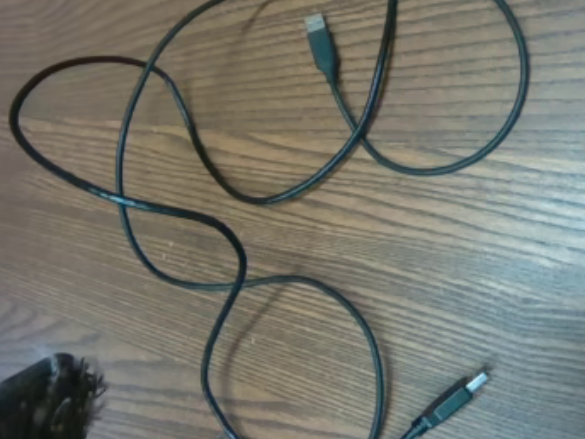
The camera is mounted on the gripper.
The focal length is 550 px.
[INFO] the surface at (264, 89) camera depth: 0.376m
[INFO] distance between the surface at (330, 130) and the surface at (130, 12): 0.226m
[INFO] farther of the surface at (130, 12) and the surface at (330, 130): The surface at (130, 12)
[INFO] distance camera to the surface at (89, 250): 0.467m
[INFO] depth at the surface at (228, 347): 0.378m
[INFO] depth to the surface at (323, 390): 0.333m
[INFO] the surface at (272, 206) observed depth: 0.365m
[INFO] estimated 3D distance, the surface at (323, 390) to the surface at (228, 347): 0.077m
